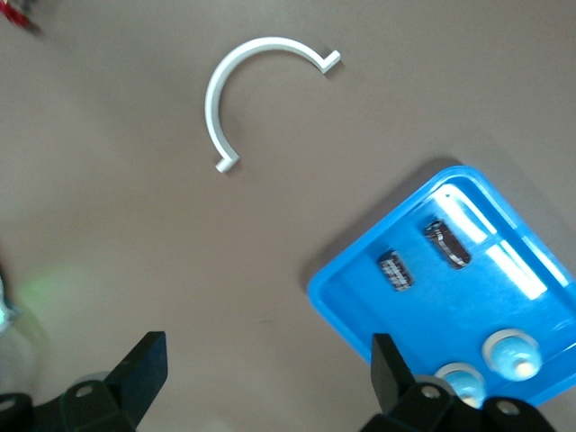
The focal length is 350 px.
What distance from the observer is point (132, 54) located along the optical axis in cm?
44.4

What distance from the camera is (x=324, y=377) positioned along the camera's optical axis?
52.7 centimetres

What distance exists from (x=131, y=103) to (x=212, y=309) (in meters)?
0.309

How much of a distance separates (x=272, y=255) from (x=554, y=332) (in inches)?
15.50

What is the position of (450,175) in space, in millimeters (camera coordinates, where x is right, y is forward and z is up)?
(184, 401, 52)

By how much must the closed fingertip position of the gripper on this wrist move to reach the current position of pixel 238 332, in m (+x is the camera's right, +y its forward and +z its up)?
(-0.068, 0.362, -0.108)

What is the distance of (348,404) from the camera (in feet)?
1.751

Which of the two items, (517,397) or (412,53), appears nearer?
(412,53)

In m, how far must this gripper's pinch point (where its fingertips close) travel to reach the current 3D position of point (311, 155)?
0.320

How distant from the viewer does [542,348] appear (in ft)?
1.544

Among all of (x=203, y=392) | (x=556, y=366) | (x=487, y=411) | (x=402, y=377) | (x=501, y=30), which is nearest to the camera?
(x=487, y=411)

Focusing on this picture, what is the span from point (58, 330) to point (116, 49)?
0.449m

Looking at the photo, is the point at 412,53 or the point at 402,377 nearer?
the point at 402,377

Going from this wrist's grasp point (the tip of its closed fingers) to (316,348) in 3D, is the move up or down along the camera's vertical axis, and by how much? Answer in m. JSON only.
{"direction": "down", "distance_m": 0.129}

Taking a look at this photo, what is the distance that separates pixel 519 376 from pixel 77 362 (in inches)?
26.10

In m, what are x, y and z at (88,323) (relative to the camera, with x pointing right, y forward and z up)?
(-0.325, 0.556, -0.167)

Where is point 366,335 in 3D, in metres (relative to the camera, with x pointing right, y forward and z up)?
(0.106, 0.488, -0.162)

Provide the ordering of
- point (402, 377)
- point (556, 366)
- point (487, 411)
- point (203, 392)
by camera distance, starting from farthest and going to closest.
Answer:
point (203, 392), point (556, 366), point (402, 377), point (487, 411)

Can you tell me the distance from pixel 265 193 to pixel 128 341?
33.6 centimetres

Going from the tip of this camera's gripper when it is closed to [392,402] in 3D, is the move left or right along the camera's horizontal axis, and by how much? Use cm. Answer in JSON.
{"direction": "right", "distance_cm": 4.4}

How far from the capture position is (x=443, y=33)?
1.298ft

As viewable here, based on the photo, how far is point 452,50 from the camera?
399 mm

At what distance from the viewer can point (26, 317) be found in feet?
1.865

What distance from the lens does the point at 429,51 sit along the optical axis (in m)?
0.402

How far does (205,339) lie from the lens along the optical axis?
536mm

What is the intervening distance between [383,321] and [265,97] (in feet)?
1.124

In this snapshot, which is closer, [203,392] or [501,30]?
[501,30]
